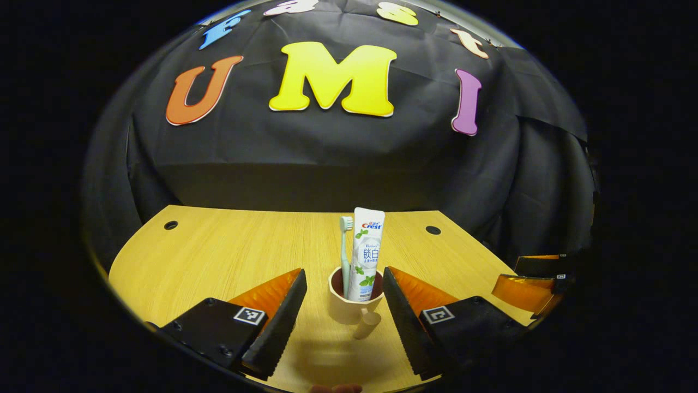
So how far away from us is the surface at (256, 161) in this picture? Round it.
The camera is 19 inches from the surface at (256, 161).
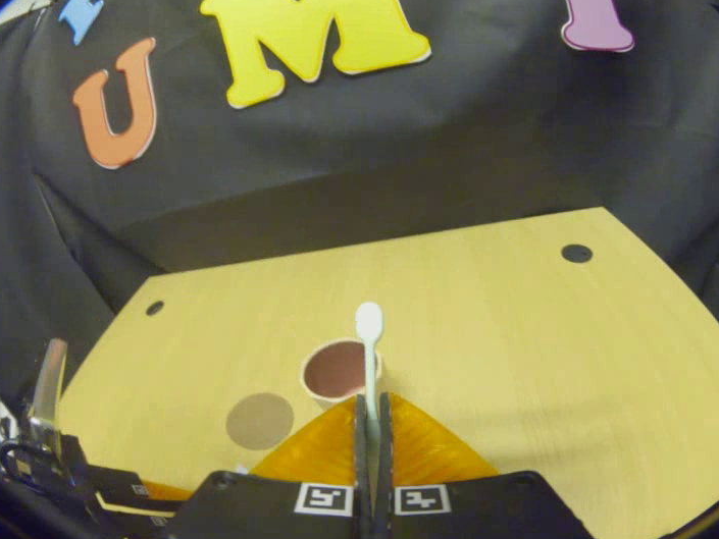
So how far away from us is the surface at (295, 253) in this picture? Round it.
The camera is 26 inches from the surface at (295, 253).
